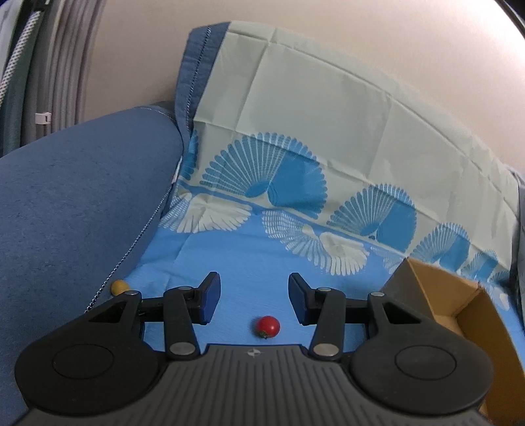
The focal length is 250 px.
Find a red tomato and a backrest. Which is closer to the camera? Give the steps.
Red tomato: at (267, 326), depth ≈ 29.7 cm
Backrest: at (328, 130), depth ≈ 48.9 cm
Compare the depths: 29.7 < 48.9
Closer: red tomato
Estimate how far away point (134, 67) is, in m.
0.58
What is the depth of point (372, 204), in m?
0.55
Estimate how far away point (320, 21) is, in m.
0.50
